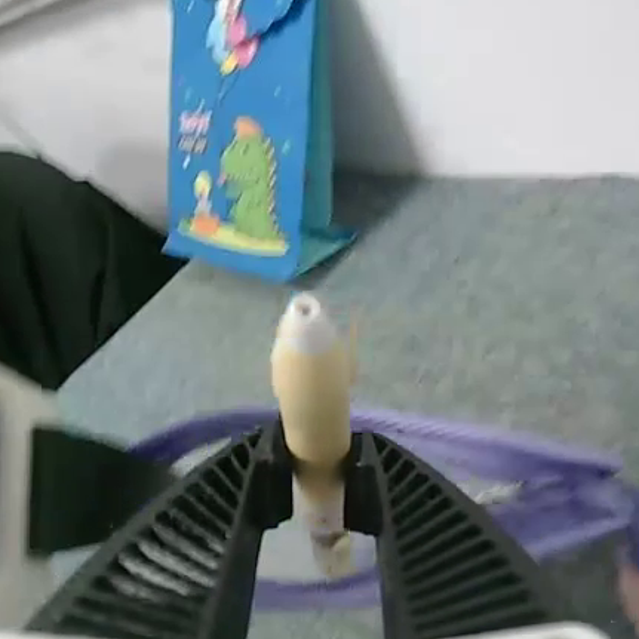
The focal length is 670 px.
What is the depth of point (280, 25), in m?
0.50
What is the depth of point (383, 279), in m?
0.50
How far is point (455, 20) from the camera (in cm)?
46.5
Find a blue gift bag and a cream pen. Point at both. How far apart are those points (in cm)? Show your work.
Blue gift bag: pixel (252, 135), depth: about 54.3 cm
Cream pen: pixel (312, 359), depth: about 9.9 cm
Gap across the image: about 17.4 cm
Depth gap = 54.3 - 9.9 = 44.4 cm
Total distance = sqrt(gap across the image^2 + depth gap^2) = sqrt(17.4^2 + 44.4^2) = 47.7 cm
